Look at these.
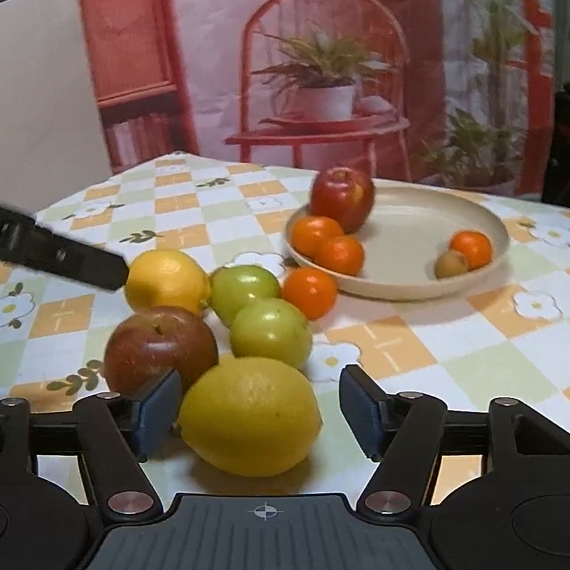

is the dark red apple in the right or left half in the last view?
left
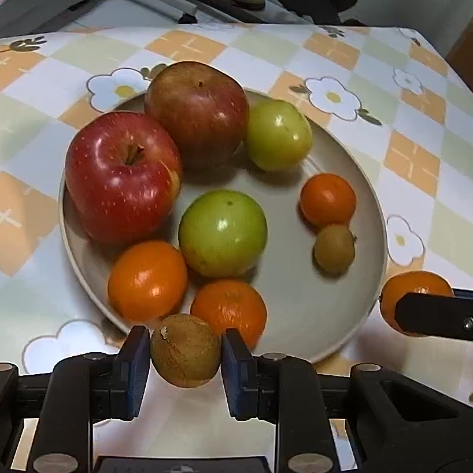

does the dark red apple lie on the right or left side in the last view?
left
